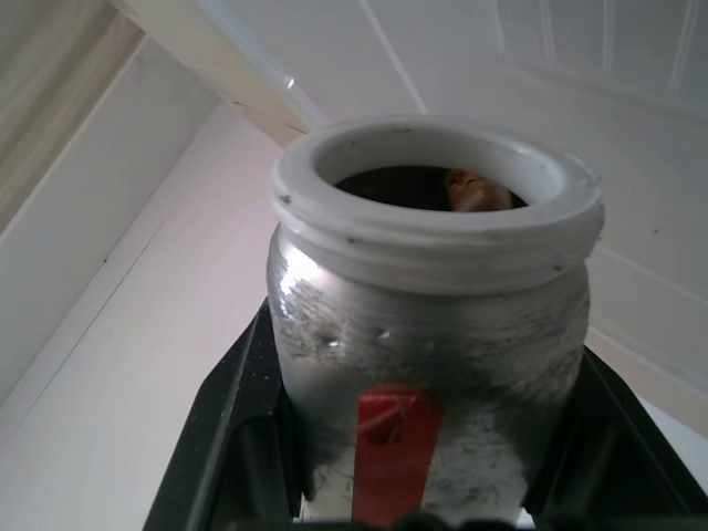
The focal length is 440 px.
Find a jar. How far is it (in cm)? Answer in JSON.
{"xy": [462, 306], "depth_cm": 5.3}
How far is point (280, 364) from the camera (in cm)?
6.4
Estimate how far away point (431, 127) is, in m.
0.066
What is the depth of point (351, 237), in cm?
5.1
